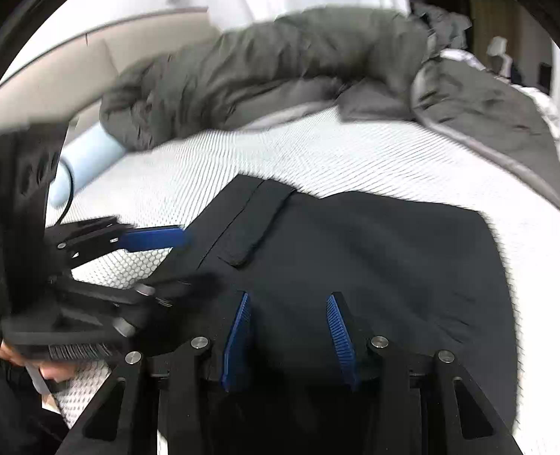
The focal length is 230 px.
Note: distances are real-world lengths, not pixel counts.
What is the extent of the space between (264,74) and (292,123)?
0.566 ft

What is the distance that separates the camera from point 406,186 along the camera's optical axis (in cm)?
28.5

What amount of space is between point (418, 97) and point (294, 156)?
399mm

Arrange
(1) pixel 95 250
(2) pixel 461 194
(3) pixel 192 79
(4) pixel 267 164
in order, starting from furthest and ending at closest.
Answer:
(3) pixel 192 79
(4) pixel 267 164
(2) pixel 461 194
(1) pixel 95 250

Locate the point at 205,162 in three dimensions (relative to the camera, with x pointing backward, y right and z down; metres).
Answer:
(-0.439, -0.149, -0.132)

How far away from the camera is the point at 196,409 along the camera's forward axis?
0.045 m

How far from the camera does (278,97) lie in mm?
536

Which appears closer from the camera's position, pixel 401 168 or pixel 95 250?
pixel 95 250

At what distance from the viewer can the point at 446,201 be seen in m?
0.250

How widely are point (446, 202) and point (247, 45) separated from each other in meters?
0.588

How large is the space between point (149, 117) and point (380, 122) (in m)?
0.659

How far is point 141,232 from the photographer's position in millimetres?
140

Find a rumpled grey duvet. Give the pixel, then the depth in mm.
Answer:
(259,70), 514 mm

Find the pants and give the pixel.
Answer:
(382, 260)

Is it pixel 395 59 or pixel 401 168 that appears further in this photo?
pixel 395 59

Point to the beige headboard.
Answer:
(53,70)

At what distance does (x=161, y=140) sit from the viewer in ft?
2.040

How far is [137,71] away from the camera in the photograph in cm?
60.5

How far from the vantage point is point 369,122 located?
0.478m

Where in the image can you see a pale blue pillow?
(87, 160)

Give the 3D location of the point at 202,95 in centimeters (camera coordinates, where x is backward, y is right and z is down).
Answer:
(-51.6, -20.2, -34.8)
